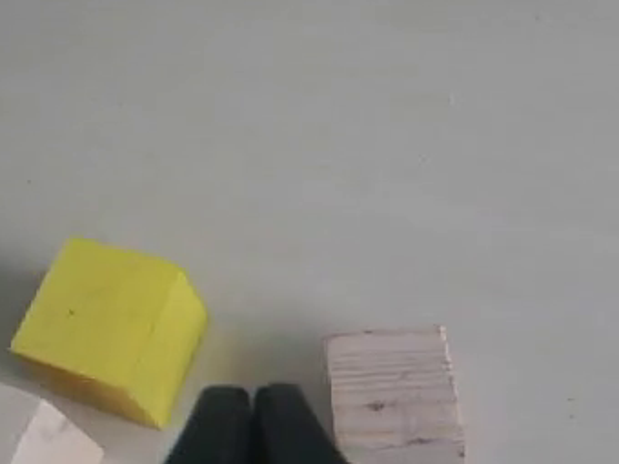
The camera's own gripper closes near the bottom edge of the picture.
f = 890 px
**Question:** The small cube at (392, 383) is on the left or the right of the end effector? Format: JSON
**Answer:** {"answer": "right"}

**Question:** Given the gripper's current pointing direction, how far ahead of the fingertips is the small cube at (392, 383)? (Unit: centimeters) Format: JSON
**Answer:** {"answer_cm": 21.1}

